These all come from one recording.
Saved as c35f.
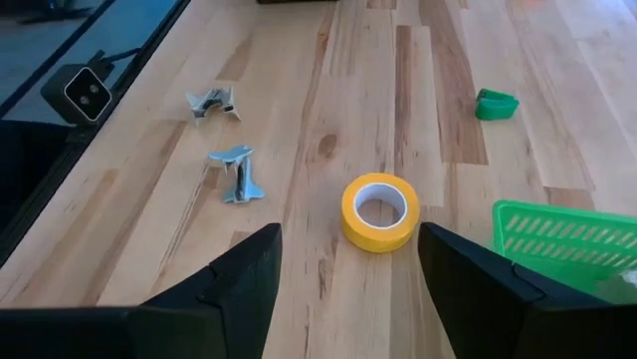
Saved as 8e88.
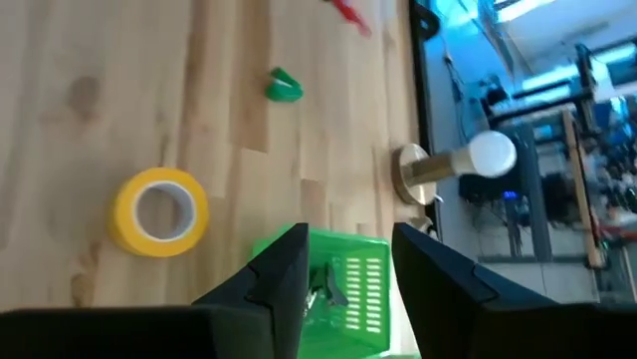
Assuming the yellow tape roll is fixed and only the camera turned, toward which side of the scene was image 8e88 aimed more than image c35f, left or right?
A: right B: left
A
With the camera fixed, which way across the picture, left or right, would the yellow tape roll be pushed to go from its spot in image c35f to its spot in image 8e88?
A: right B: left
B
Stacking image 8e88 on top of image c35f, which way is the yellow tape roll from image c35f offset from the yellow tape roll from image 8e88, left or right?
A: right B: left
A
